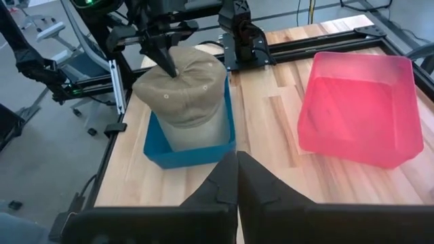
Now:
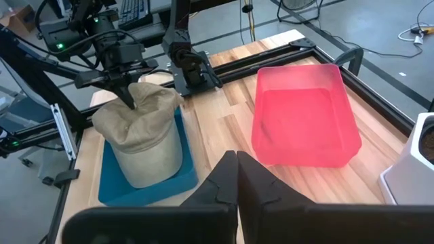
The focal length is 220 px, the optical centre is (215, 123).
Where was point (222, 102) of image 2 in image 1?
[269, 81]
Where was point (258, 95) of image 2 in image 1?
[310, 80]
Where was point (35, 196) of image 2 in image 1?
[81, 143]
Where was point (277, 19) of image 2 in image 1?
[338, 3]
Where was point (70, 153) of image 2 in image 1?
[120, 108]
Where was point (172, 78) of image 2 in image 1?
[222, 51]
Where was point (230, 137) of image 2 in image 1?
[273, 118]
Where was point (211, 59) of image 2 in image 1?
[265, 37]
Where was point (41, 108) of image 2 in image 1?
[94, 64]
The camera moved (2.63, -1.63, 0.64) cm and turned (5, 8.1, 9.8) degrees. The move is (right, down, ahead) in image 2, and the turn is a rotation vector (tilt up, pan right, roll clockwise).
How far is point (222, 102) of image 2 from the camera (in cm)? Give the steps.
In image 1: (269, 81)
Lens distortion: small
Without the rotation = (269, 81) rotated by (-5, -8.1, -9.8) degrees = (231, 96)
Shift in x = 231 - 222 = 9 px, too small to triangulate
Estimated depth ≈ 60.9 cm
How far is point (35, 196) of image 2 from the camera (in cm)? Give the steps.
In image 1: (81, 143)
Lens distortion: small
Without the rotation = (81, 143) rotated by (-5, -8.1, -9.8) degrees = (39, 194)
Shift in x = 39 - 35 = 4 px, too small to triangulate
Estimated depth ≈ 159.0 cm
